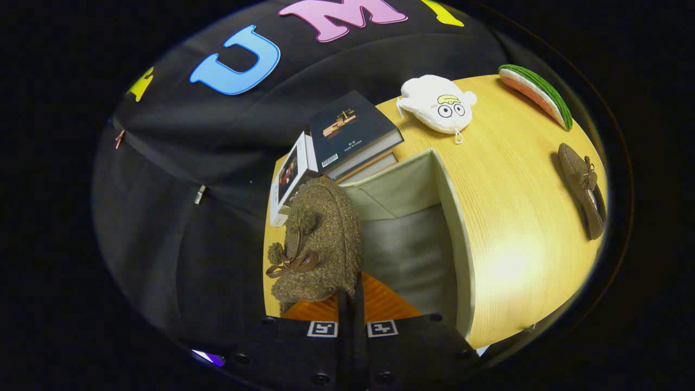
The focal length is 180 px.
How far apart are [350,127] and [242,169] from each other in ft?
2.254

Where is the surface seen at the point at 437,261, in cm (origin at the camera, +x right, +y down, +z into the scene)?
(14.0, 11.1, 25.4)

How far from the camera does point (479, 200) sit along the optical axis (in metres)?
0.259

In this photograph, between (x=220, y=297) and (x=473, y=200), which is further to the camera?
(x=220, y=297)

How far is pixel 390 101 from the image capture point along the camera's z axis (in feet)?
1.697

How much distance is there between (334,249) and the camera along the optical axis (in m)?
0.124

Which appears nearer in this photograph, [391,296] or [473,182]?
[391,296]

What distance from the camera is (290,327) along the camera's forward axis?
60mm

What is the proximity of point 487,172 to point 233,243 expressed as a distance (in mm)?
1050

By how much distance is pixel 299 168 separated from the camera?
38.8cm

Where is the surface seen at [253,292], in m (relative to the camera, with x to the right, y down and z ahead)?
(-0.498, 0.521, 0.689)

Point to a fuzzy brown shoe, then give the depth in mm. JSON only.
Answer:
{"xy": [320, 244], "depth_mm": 130}

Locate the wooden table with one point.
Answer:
(516, 217)

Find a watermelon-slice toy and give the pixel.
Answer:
(537, 95)

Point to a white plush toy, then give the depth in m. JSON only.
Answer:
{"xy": [437, 106], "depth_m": 0.283}

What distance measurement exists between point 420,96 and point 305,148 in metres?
0.300

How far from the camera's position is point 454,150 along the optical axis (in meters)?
0.325

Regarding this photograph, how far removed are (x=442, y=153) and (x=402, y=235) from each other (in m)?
0.219

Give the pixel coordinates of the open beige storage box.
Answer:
[461,228]

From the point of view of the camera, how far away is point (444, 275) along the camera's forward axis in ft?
0.775

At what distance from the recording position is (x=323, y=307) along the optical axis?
3.50 inches

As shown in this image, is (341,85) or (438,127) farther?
(341,85)
